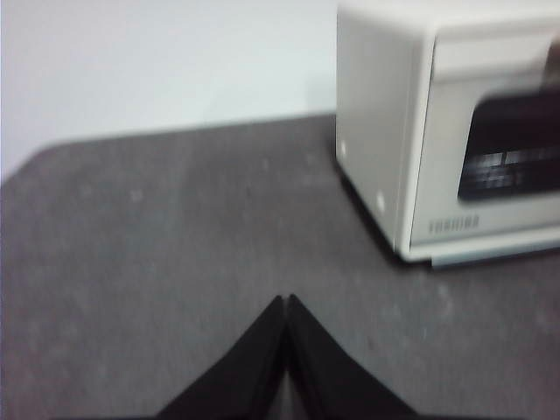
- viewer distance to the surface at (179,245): 40.9cm.
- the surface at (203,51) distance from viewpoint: 65.9cm.
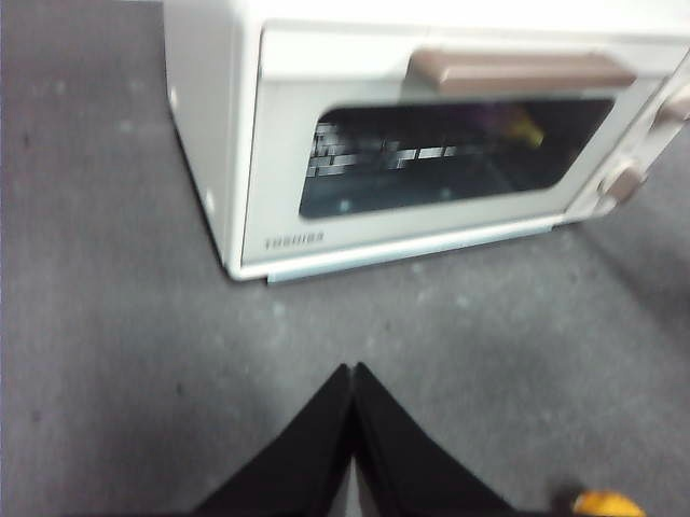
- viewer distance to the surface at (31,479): 24.6cm.
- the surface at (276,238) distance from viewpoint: 30.6cm.
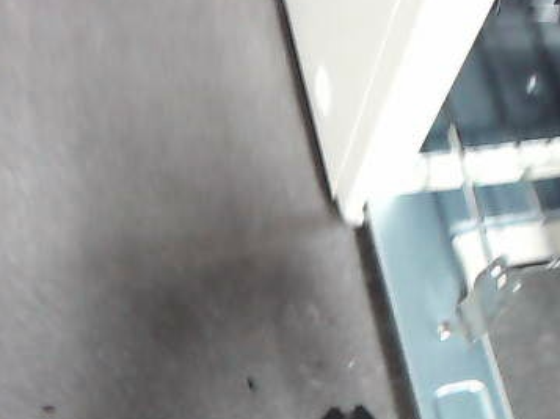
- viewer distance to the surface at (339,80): 25.4cm.
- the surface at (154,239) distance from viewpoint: 30.5cm.
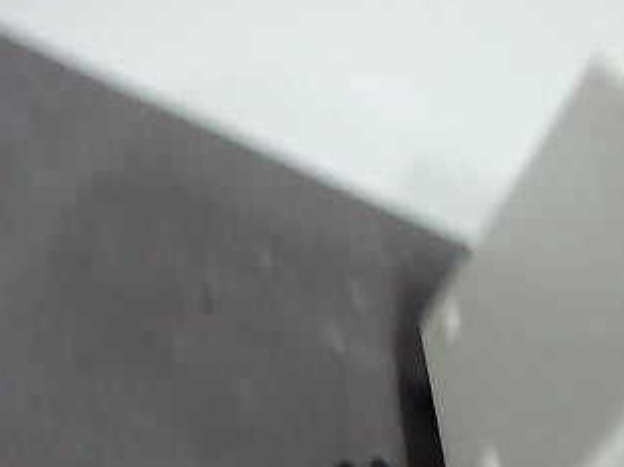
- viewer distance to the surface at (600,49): 70.7cm.
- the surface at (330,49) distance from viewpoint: 71.1cm.
